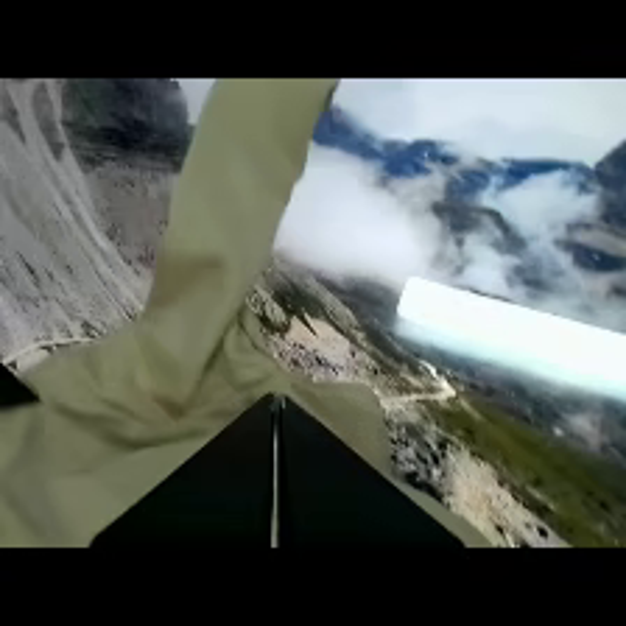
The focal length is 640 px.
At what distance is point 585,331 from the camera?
546mm

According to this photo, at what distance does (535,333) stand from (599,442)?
104 mm

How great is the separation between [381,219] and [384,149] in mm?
77

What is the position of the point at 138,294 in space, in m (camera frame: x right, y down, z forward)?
(-0.128, -0.050, 0.612)

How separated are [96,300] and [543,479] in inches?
16.66

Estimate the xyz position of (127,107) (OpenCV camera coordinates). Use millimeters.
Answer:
(-158, -261, 700)

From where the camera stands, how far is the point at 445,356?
560 mm

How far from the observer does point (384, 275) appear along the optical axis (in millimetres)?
594

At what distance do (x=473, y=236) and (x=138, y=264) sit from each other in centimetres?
32.0

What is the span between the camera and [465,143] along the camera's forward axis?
61.8 centimetres

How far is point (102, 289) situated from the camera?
0.616m

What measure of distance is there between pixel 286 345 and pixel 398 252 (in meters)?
0.136

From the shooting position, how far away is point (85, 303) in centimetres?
60.8

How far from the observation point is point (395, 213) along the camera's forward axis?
24.12 inches

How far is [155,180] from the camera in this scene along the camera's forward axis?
26.28 inches

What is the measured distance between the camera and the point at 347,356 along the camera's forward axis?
1.876 ft

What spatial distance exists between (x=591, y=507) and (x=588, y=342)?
0.449 ft

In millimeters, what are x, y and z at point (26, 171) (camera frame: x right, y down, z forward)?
(-268, -191, 701)
